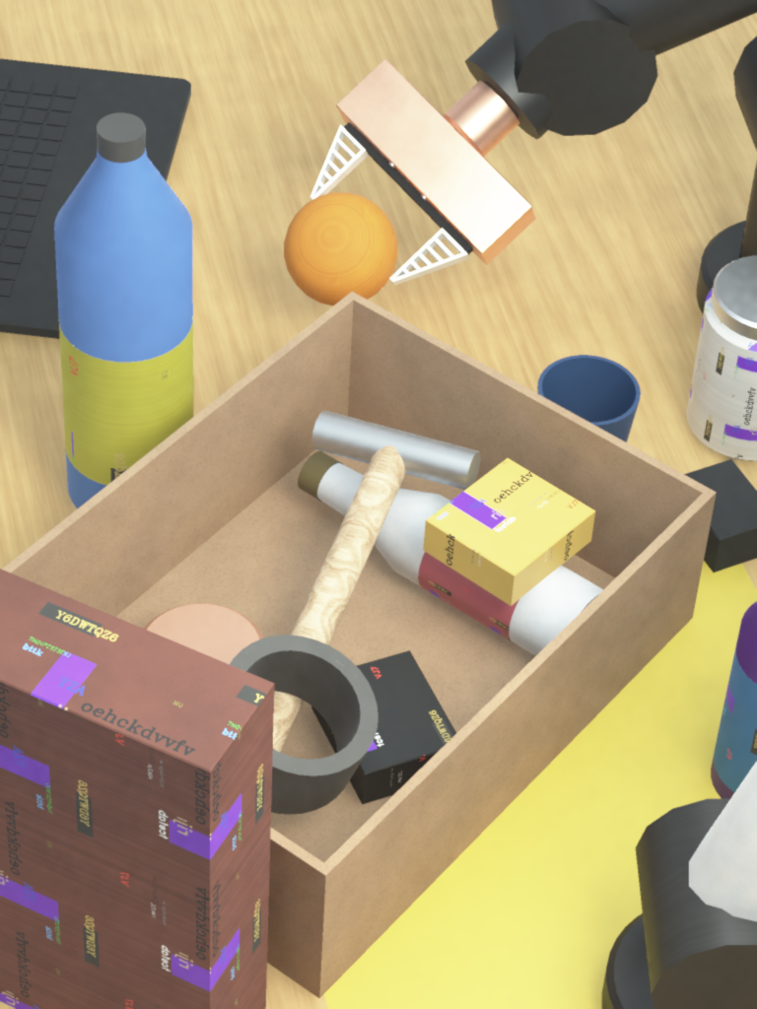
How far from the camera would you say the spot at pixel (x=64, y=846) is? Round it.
5 feet
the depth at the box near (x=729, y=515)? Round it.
6 feet
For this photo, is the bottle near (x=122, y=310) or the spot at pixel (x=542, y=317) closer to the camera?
The bottle near (x=122, y=310)
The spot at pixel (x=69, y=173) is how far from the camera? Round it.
7 feet
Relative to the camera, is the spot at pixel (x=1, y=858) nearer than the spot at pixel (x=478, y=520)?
Yes
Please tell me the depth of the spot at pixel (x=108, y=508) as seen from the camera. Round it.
6 feet
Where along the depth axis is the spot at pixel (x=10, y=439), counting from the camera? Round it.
6 feet
